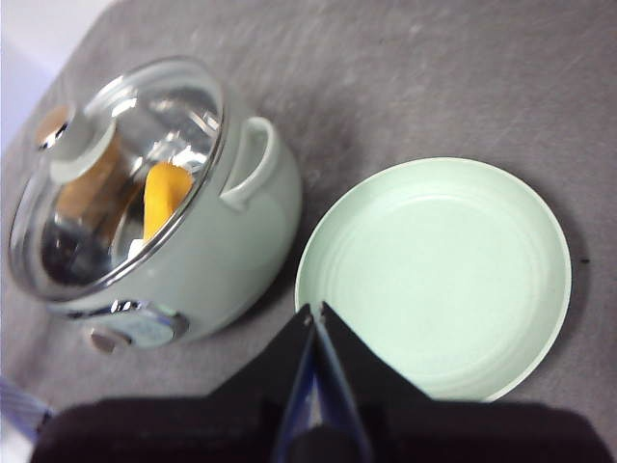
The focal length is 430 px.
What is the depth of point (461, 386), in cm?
28.7
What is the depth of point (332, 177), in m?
0.432
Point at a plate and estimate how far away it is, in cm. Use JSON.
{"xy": [440, 258], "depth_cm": 33.7}
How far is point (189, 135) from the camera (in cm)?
43.6
